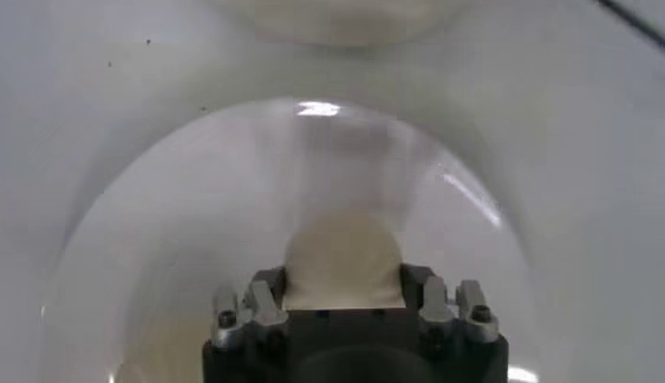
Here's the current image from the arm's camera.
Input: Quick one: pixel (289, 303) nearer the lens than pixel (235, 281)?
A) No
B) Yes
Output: B
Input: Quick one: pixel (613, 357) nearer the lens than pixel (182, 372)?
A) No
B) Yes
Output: A
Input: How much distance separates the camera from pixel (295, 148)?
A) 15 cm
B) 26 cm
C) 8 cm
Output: B
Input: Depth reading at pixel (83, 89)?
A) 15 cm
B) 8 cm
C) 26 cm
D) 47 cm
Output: C
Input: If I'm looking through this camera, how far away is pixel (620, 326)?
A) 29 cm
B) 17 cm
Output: A
